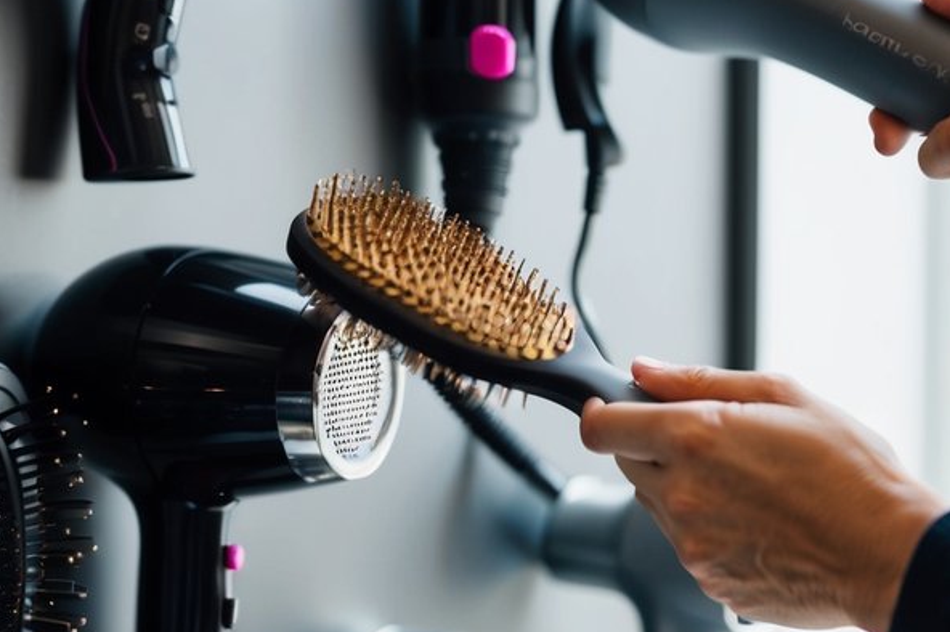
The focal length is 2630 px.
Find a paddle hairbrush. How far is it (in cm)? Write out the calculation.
Pixel: (446, 294)
Edge pixels: (305, 212), (649, 398)
Apparent size = √((649 − 305)² + (398 − 212)²) = 391 px
Physical size ≈ 14.9 cm
Depth = focal length × physical size ÷ apparent size = 2630 × 14.9 ÷ 391 = 100.2 cm
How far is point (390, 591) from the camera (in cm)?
126.4
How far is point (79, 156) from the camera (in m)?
1.084
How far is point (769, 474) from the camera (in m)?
0.962
